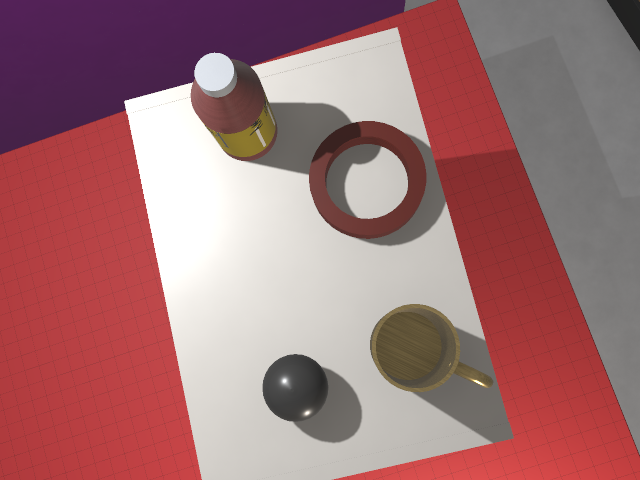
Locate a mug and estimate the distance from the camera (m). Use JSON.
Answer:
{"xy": [419, 350], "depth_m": 0.575}

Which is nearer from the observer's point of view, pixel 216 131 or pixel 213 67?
pixel 213 67

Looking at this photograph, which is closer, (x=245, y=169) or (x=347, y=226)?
(x=347, y=226)

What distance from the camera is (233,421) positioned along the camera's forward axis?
1.903ft

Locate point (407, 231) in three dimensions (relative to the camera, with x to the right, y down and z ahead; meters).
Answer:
(0.080, -0.008, 0.595)

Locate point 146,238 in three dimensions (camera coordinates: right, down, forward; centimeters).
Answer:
(-31.5, -0.3, 115.6)

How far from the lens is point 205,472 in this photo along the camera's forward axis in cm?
57.5

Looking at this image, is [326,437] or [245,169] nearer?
[326,437]

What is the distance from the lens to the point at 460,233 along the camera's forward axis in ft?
3.69

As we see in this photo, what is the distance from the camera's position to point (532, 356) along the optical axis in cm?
108.7

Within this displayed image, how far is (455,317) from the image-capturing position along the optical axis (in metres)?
0.58

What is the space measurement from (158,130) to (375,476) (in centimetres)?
71.8

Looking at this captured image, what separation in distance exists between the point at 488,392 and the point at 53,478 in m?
0.86

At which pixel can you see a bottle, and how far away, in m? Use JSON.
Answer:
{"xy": [233, 107], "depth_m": 0.501}

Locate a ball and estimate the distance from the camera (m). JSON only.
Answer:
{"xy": [295, 387], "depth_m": 0.525}

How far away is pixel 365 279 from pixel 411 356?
0.08m

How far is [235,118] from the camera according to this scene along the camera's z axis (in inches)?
20.05

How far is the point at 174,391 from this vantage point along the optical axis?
3.654 feet

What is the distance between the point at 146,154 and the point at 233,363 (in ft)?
0.72

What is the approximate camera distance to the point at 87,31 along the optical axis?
1285 millimetres
